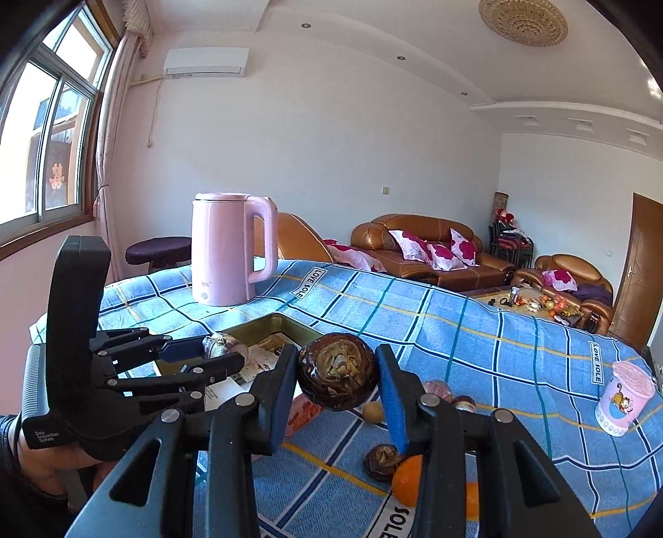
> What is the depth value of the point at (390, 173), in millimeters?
2691 millimeters
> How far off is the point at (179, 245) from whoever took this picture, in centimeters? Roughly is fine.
169 centimeters
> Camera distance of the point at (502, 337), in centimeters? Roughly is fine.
36 centimeters
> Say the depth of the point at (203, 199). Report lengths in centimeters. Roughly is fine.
41 centimeters
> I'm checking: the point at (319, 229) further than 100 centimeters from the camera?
Yes
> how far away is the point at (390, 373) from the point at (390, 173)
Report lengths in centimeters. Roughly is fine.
299 centimeters
